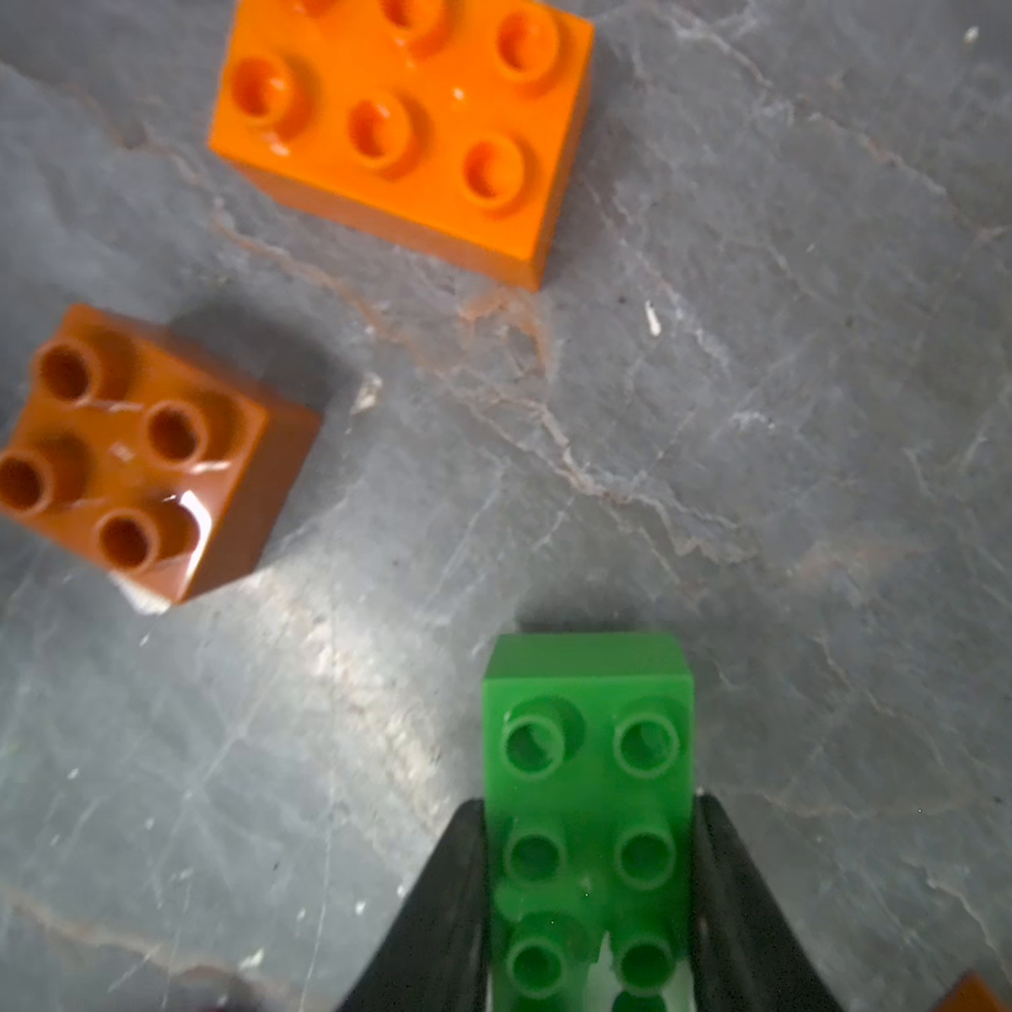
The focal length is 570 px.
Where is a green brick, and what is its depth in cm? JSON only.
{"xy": [587, 697], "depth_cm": 8.2}
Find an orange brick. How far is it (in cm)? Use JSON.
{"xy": [401, 114], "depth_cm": 7.8}
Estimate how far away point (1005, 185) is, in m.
0.102
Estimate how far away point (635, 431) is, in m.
0.104
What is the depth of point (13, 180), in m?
0.097
